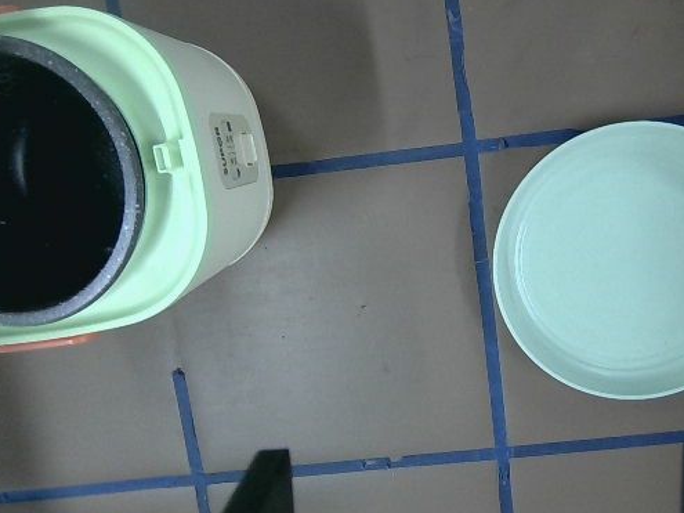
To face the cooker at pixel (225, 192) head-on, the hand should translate 13 cm to the left and 5 cm up.
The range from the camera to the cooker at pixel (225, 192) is 36 cm.
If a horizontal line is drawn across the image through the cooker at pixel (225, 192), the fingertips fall below it.
